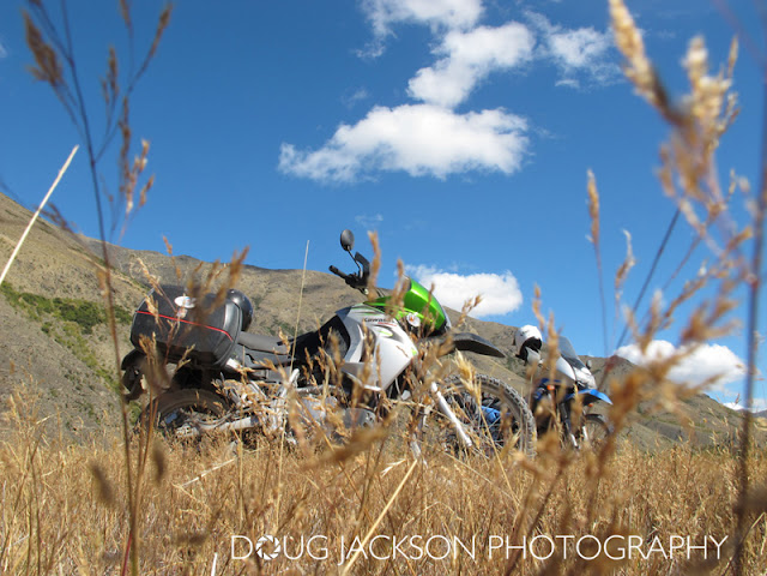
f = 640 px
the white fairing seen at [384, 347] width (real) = 0.40 meters
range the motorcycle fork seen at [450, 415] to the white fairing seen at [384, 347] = 0.64 meters
